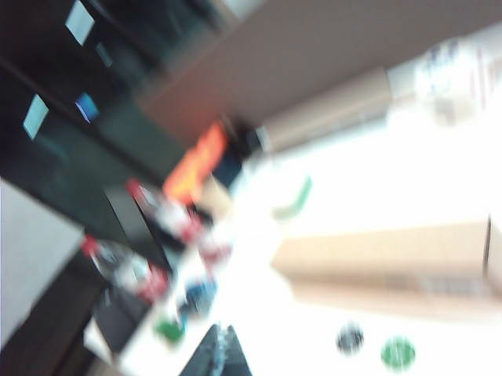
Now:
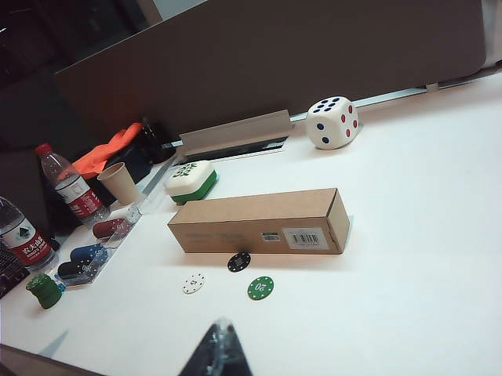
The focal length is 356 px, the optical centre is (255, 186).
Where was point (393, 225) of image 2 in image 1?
out of view
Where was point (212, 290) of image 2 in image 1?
[334, 348]
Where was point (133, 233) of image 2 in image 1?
[236, 255]
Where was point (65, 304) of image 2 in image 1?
[188, 345]
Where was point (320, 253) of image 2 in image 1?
[478, 300]
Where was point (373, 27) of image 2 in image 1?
out of view
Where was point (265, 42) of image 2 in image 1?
out of view
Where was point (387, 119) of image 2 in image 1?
out of view
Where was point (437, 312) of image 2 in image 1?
out of view
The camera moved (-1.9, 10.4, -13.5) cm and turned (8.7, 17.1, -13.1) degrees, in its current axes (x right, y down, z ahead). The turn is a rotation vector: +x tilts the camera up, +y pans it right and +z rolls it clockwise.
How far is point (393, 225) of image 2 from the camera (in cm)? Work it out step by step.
Same point in image 1: out of view, so can't triangulate
Estimated depth ≈ 49.2 cm
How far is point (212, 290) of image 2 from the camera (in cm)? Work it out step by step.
Same point in image 1: (334, 348)
Lens distortion: small
Corrected for the turn = (334, 348) rotated by (-8.7, -17.1, 13.1) degrees = (181, 420)
Parallax in y = 420 - 290 = 130 px
Pixels from centre = 420 - 186 = 234 px
Depth = (focal length · move down - pixels from centre · move ahead) / parallax = (356 · 10.4 - 234 · (-13.5)) / 130 = (3702.4 - (-3159)) / 130 = 6861.4 / 130 = 52.8 cm
